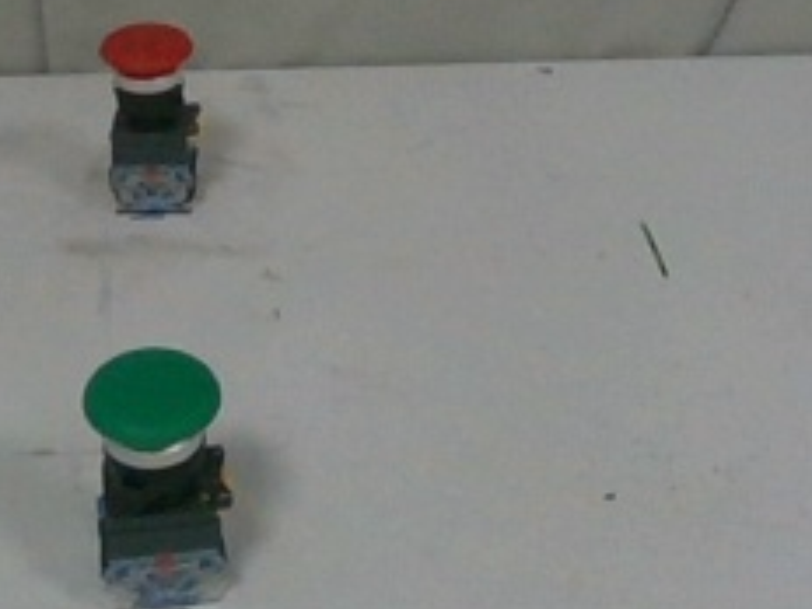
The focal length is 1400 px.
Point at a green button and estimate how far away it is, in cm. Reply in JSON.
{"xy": [152, 397], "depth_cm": 40.9}
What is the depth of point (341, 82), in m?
0.69
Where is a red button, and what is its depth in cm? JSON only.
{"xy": [152, 47], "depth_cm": 56.4}
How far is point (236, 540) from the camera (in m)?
0.44
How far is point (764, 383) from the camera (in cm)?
49.9
